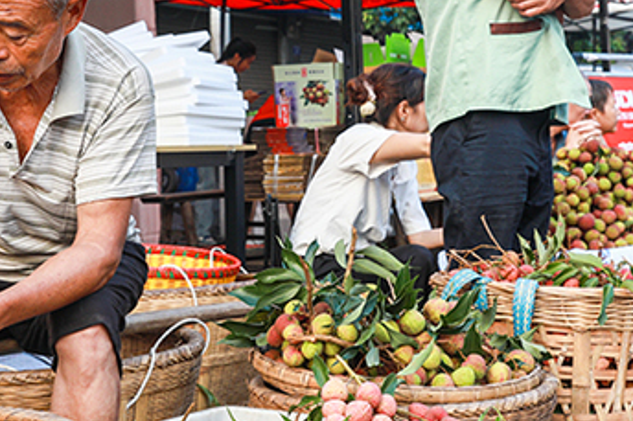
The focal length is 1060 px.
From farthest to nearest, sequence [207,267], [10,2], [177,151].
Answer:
[177,151], [207,267], [10,2]

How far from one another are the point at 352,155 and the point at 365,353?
5.01 feet

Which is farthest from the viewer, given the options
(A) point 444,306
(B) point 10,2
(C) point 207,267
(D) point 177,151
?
(D) point 177,151

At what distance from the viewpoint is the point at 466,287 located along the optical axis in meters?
3.08

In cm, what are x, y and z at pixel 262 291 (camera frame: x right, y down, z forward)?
(-15, 22, 294)

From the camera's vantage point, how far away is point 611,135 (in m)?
6.60

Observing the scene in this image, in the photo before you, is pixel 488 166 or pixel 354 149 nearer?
pixel 488 166

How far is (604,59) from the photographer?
23.6 ft

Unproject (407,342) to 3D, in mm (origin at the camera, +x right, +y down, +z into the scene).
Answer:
(235, 340, 2782)

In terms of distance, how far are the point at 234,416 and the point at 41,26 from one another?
0.99m

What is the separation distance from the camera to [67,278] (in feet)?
7.69

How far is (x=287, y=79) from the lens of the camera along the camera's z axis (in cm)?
885

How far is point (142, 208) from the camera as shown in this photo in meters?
6.84

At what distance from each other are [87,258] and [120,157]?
259 mm

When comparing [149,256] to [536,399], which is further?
[149,256]

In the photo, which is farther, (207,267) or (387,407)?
(207,267)

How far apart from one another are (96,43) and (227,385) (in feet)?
4.87

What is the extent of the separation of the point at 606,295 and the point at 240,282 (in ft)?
4.90

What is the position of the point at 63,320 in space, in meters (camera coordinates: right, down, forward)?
(-0.57, 0.25, 2.42)

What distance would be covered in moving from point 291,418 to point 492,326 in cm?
82

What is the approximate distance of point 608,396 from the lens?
297cm

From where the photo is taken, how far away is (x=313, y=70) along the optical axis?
870cm

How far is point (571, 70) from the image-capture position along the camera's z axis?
337 cm
